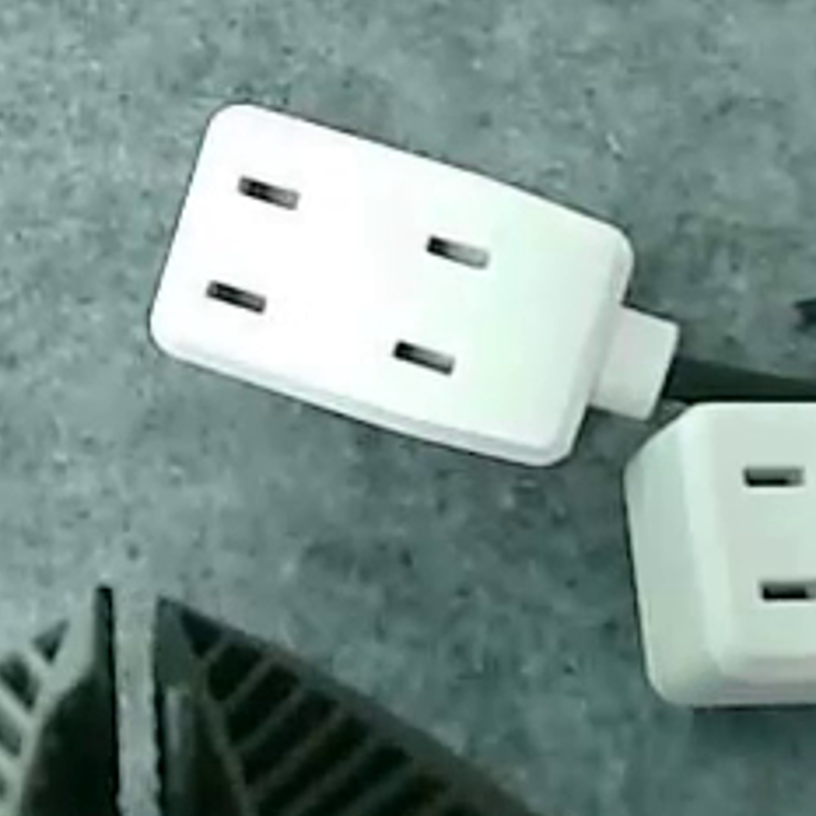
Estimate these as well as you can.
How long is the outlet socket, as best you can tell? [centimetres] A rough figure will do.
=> approximately 6 centimetres
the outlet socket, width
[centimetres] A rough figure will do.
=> approximately 3 centimetres
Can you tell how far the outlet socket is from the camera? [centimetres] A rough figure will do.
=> approximately 17 centimetres
